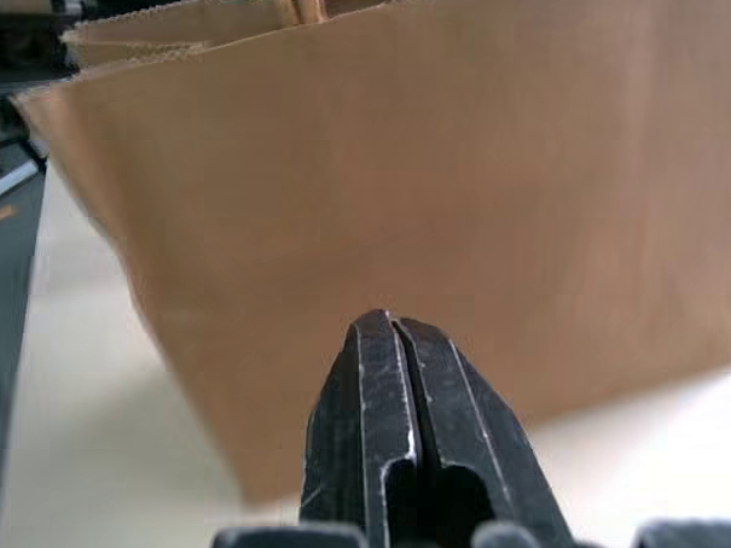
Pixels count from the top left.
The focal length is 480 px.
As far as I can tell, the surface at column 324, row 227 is 12.9 centimeters from the camera.
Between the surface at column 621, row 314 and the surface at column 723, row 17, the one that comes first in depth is the surface at column 723, row 17.
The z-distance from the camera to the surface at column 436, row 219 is 13.6 centimeters.
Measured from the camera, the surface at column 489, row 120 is 12.8 centimeters away.
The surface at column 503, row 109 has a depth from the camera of 12.7 centimeters.
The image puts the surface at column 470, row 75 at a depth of 12.1 centimeters.
